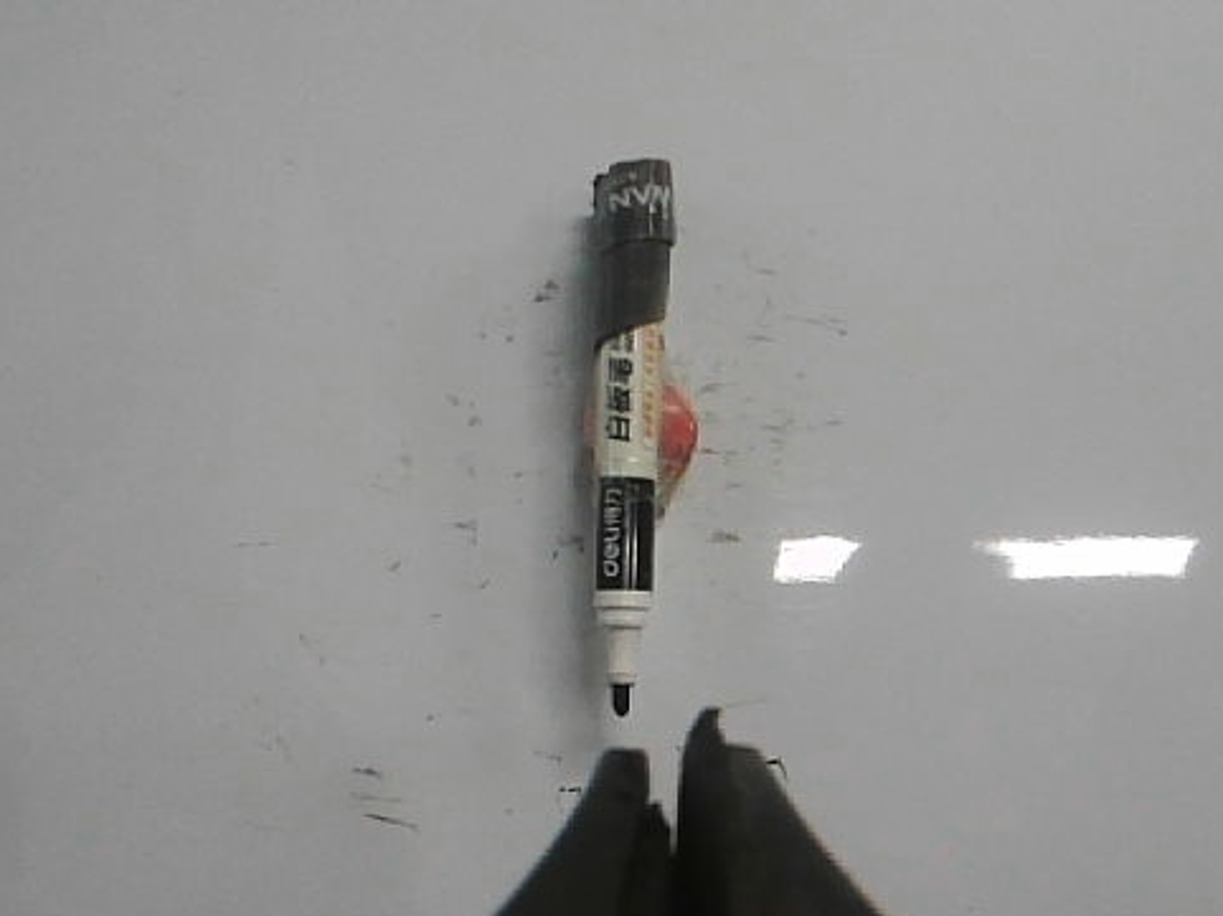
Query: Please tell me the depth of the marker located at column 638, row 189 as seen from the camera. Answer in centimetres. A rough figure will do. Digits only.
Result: 31
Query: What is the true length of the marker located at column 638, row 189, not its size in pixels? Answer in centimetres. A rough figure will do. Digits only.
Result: 13
